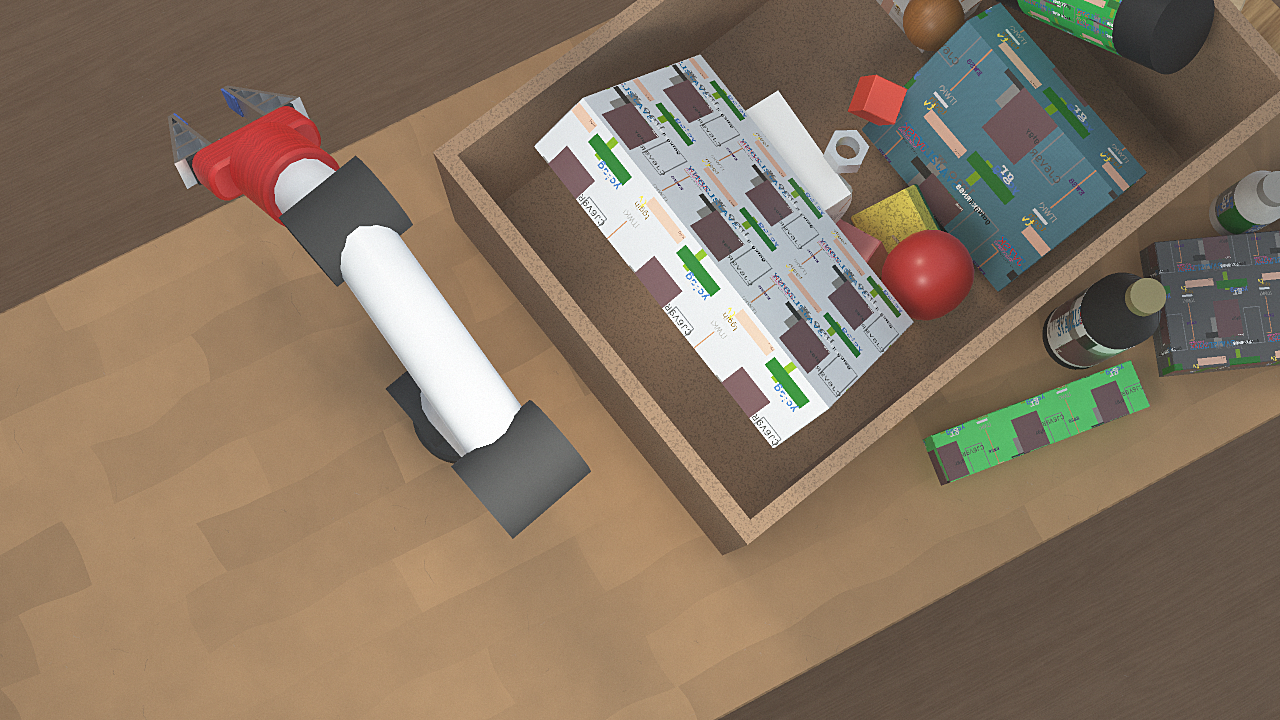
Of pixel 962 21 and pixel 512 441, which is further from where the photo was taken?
pixel 962 21

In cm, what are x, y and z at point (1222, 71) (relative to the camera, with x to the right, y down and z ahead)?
(50.4, -24.9, 134.3)

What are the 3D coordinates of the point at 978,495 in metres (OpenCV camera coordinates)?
(0.314, 0.126, 1.442)

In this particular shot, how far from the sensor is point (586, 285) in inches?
57.25

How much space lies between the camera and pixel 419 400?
1.218 m

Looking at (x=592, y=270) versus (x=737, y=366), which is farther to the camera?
(x=592, y=270)

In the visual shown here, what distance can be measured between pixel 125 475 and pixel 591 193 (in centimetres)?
55.1

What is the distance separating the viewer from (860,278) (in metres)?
1.286

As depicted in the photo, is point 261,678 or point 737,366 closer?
point 737,366

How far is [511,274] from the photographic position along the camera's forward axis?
1.354 m

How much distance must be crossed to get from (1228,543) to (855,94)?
3.249 ft

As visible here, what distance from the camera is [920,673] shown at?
6.610 ft

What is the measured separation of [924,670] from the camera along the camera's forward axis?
2.015 m

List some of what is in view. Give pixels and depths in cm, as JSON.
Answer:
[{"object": "ball", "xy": [932, 22], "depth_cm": 142.1}, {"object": "box", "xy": [727, 241], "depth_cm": 116.7}]

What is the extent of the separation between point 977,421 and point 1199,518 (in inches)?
31.26

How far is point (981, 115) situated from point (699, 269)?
37.1cm

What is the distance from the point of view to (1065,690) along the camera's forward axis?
79.45 inches

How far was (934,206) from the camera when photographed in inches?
56.70
